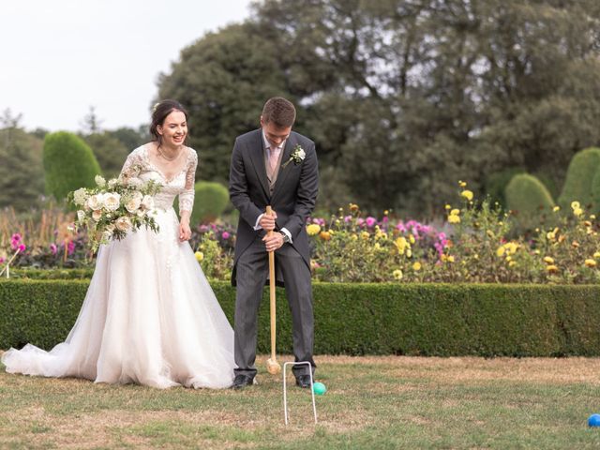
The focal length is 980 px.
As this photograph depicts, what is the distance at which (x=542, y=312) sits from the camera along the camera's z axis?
28.1 ft

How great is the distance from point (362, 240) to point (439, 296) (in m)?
1.13

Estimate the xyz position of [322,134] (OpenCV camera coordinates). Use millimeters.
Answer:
(656, -2692, 29219)

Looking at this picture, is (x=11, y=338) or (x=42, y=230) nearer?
(x=11, y=338)

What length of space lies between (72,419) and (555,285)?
5.01m

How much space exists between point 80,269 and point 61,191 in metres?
10.0

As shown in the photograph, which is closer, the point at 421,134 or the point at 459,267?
the point at 459,267

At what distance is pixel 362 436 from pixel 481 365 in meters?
3.54

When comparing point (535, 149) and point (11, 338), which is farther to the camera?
point (535, 149)

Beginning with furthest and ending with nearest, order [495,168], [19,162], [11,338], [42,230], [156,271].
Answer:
[19,162] → [495,168] → [42,230] → [11,338] → [156,271]

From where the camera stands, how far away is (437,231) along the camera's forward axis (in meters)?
13.6

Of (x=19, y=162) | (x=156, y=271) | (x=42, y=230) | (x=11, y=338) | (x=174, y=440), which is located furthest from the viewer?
(x=19, y=162)

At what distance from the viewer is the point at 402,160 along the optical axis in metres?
28.8

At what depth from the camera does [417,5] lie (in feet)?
96.6

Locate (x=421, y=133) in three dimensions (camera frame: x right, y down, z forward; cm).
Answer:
(354, -267, 2862)

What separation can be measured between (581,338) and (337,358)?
7.21 ft

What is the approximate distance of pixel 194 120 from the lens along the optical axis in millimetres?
29844

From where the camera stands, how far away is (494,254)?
9500 mm

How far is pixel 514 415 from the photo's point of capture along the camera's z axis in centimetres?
525

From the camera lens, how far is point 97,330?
6617mm

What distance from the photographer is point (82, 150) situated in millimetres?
19125

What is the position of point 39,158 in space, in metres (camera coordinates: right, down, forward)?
(-9.43, -2.40, 35.59)

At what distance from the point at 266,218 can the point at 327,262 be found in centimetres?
328
